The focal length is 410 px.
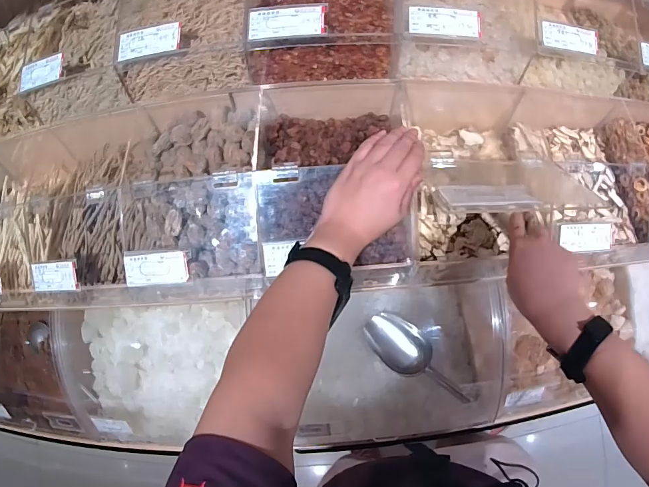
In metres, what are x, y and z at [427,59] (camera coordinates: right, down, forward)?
(0.129, -0.251, 0.505)

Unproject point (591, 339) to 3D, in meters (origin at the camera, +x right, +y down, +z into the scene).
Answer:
(0.242, 0.092, 0.314)

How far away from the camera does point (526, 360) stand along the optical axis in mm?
735

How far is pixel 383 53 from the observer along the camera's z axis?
19.61 inches

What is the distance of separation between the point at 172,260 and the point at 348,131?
30.4cm

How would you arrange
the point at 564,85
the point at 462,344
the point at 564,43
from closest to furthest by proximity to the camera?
1. the point at 564,43
2. the point at 564,85
3. the point at 462,344

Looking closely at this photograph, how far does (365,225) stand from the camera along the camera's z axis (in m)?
0.442

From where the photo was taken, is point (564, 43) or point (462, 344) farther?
point (462, 344)

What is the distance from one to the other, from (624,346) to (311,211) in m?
0.406

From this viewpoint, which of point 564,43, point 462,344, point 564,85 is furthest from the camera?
point 462,344

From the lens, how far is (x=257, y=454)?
252mm

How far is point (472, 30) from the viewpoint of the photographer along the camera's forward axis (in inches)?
17.72

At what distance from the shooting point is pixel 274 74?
53.0 cm

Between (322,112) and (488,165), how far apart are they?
0.266m

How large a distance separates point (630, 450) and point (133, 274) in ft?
1.937

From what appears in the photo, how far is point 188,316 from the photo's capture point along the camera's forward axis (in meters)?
0.740

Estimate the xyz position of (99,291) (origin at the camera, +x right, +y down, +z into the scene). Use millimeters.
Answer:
(-369, 74, 585)

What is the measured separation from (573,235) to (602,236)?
0.052 m

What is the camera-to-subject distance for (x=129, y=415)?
0.682 metres

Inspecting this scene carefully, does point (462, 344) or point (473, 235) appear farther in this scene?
point (462, 344)

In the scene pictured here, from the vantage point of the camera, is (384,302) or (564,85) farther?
(384,302)

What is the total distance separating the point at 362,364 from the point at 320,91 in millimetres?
494

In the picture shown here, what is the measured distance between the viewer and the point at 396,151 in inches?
17.61
